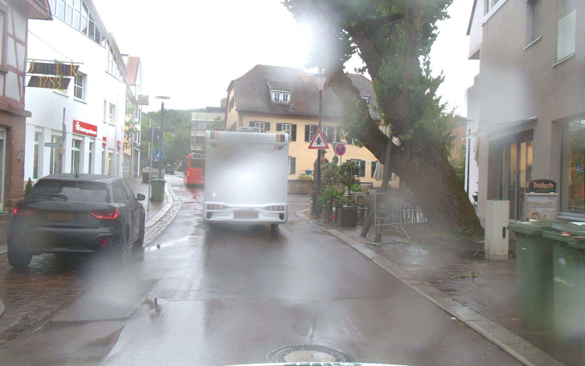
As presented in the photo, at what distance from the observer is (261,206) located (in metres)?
12.7

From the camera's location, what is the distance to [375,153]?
1212 cm

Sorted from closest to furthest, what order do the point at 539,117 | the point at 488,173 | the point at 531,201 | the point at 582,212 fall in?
the point at 531,201, the point at 582,212, the point at 539,117, the point at 488,173

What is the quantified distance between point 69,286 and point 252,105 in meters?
41.0

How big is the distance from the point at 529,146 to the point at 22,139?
50.2ft

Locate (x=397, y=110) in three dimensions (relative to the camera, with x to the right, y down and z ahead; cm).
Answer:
(236, -157, 1160)

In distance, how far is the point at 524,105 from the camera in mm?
14958

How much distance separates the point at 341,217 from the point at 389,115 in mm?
4383

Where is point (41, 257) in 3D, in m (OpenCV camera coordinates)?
(-3.81, 1.10, 7.33)

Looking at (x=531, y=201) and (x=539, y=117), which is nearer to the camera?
(x=531, y=201)

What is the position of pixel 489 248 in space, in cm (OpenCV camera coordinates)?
(384, 129, 984)

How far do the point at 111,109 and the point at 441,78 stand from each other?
35.8 metres

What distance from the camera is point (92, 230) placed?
7569mm

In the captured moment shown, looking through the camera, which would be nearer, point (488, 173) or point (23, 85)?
point (23, 85)

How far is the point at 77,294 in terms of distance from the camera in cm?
717

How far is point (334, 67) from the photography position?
1321cm

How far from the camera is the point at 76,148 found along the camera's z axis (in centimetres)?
2874

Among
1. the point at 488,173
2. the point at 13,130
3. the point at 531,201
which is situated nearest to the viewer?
the point at 531,201

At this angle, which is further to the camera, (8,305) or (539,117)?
(539,117)

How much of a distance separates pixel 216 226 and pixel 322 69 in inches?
205

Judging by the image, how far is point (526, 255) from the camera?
5323mm

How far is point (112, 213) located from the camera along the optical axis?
25.4ft

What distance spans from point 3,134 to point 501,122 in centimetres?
1528
